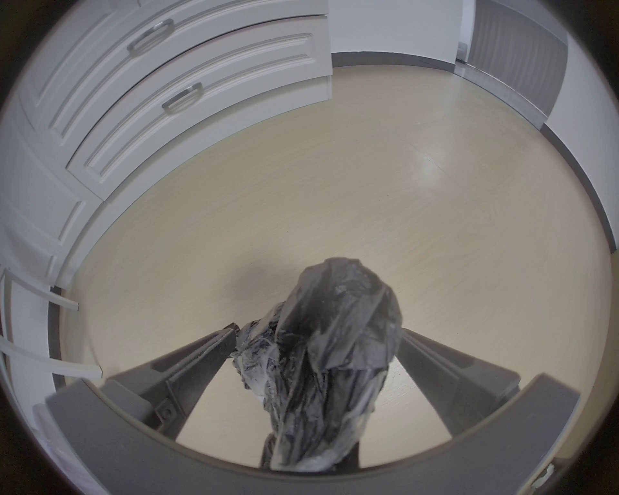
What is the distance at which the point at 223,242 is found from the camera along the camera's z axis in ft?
0.820

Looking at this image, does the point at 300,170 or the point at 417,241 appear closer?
the point at 417,241

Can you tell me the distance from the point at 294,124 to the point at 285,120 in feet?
0.152

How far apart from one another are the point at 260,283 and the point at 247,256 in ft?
0.154

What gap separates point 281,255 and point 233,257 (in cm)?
7.6

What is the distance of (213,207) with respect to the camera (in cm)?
28.8

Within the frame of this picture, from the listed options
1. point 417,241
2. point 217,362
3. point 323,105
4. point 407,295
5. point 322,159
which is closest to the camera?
point 217,362

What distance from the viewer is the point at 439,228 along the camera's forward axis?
20.7 centimetres

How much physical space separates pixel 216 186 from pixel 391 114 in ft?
1.594

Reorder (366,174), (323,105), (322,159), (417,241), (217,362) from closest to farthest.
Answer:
(217,362)
(417,241)
(366,174)
(322,159)
(323,105)

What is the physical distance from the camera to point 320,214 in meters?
0.243

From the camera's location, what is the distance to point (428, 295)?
174mm

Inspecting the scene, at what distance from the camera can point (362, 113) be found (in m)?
0.364

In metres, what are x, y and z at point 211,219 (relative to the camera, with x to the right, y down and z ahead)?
(-0.178, -0.052, 0.276)

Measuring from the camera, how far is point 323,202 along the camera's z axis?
0.253 m

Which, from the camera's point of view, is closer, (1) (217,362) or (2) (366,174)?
(1) (217,362)

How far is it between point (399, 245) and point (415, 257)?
0.026 meters

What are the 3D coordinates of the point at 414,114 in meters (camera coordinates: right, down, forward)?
(0.302, -0.383, 0.350)

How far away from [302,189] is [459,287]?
275 millimetres

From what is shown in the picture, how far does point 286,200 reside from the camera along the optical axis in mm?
265

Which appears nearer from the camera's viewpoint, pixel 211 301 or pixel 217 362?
pixel 217 362

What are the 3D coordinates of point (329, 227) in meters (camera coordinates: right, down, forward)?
(0.028, -0.028, 0.232)

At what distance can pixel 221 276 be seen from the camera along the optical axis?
226 mm
